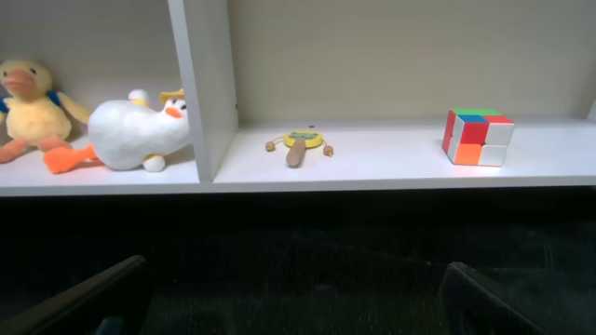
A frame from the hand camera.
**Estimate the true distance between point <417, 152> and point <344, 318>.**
~210 millimetres

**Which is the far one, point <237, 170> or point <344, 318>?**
point <237, 170>

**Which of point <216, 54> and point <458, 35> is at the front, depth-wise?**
point <216, 54>

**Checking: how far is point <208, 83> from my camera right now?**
~306 millimetres

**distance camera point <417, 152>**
~367 millimetres

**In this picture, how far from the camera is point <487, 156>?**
~324 millimetres

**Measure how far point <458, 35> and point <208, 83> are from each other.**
~350 millimetres

